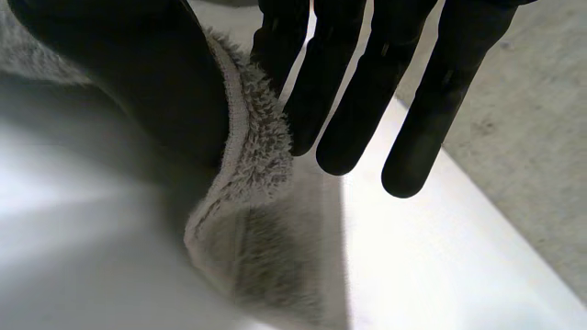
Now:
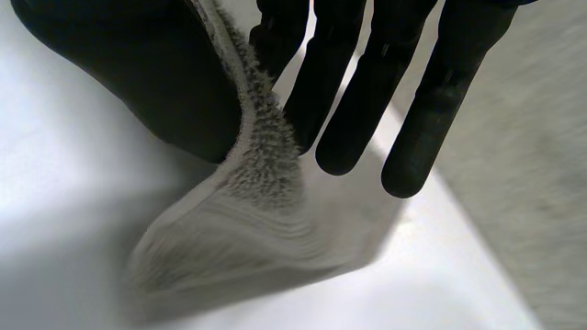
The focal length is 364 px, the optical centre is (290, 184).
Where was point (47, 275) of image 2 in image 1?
out of view
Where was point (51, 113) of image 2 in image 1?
[105, 181]
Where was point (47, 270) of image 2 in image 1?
out of view
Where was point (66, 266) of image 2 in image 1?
out of view
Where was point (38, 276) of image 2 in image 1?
out of view
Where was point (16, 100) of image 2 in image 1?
[65, 171]
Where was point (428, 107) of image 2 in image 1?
on the gripper
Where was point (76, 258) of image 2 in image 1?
out of view
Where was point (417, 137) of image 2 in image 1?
on the gripper
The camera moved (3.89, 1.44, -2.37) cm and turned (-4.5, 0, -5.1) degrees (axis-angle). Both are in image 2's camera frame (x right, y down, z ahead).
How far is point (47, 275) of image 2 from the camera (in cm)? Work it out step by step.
Match in image 1: out of view, so can't triangulate
Depth by eye: about 14.5 cm
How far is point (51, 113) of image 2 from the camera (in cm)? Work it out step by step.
Match in image 1: (105, 181)
Lens distortion: small
Corrected for the turn = (105, 181) rotated by (4.5, 0, 5.1) degrees = (106, 136)
Disparity in x = 106 - 51 = 55 px
Pixels from centre = 106 - 290 = -184 px
Depth = (focal length * move right - pixels from centre * move ahead) / disparity = (364 * 3.89 - (-184) * (-2.37)) / 55 = (1415.96 - 436.08) / 55 = 979.88 / 55 = 17.8 cm
